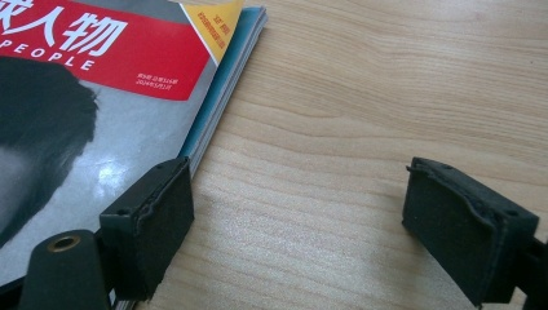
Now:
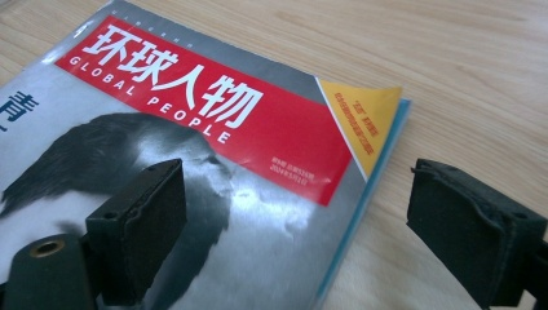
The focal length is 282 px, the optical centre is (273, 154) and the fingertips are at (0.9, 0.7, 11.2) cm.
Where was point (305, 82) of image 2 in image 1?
[170, 8]
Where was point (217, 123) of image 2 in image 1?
[80, 54]
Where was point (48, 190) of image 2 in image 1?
out of view
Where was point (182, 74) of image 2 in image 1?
[39, 16]
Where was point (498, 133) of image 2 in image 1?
[345, 29]
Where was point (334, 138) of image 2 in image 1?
[196, 48]
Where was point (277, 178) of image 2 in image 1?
[142, 90]
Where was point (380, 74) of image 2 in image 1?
out of view
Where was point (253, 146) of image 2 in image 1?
[118, 67]
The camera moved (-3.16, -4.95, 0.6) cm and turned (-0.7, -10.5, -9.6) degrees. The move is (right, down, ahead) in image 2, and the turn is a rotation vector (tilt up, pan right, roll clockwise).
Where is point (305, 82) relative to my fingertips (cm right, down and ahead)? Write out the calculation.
Match in image 1: (170, 8)
Lens distortion: small
Without the rotation = (170, 8) rotated by (0.7, 10.5, 9.6) degrees = (249, -1)
Shift in y = -1 - 82 = -83 px
Pixels from centre = -1 - 154 = -155 px
Depth = (focal length · move down - pixels from centre · move ahead) / shift = (282 · (-4.95) - (-155) · 0.6) / (-83) = (-1395.9 - (-93)) / (-83) = -1302.9 / (-83) = 15.7 cm
Right of the camera = (x - centre x) · depth / focal length = (305 - 273) · 15.7 / 282 = 1.8 cm
Down from the camera = (y - centre y) · depth / focal length = (82 - 154) · 15.7 / 282 = -4.0 cm
From the fingertips = (right, down, depth) - fingertips = (1.8, -4.0, 15.7) - (0.9, 0.7, 11.2) = (0.9, -4.7, 4.5) cm
Between the fingers? no
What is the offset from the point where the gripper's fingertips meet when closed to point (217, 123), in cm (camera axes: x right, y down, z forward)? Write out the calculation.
Match in image 1: (80, 54)
Lens distortion: small
Without the rotation = (80, 54) rotated by (0.7, 10.5, 9.6) degrees = (164, 36)
Shift in y = 36 - 123 = -87 px
Pixels from centre = 36 - 154 = -118 px
Depth = (focal length · move down - pixels from centre · move ahead) / shift = (282 · (-4.95) - (-118) · 0.6) / (-87) = (-1395.9 - (-70.8)) / (-87) = -1325.1 / (-87) = 15.2 cm
Right of the camera = (x - centre x) · depth / focal length = (217 - 273) · 15.2 / 282 = -3.0 cm
Down from the camera = (y - centre y) · depth / focal length = (123 - 154) · 15.2 / 282 = -1.7 cm
From the fingertips = (right, down, depth) - fingertips = (-3.0, -1.7, 15.2) - (0.9, 0.7, 11.2) = (-3.9, -2.4, 4.0) cm
Between the fingers? no
